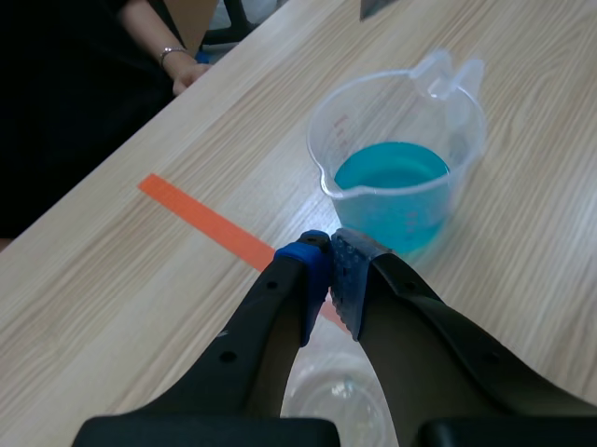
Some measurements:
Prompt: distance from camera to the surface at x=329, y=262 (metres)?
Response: Estimated at 0.120 metres.

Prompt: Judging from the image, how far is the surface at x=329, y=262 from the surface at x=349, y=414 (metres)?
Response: That's roughly 0.129 metres.

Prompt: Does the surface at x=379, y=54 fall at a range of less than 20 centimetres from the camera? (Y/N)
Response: N

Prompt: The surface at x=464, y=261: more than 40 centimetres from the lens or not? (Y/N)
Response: N

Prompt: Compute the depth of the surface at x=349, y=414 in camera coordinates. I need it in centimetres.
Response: Around 20.6 centimetres.

